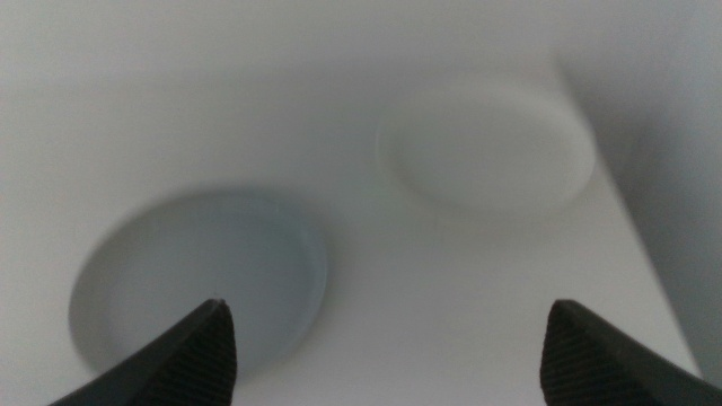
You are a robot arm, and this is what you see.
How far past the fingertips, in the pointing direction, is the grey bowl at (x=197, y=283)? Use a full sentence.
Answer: For the fingertips to be even with the grey bowl at (x=197, y=283), the arm must advance 24.6 centimetres.
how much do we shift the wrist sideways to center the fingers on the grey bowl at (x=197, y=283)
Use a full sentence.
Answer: The lateral shift required before the jaws line up with the grey bowl at (x=197, y=283) is 13.3 centimetres left.
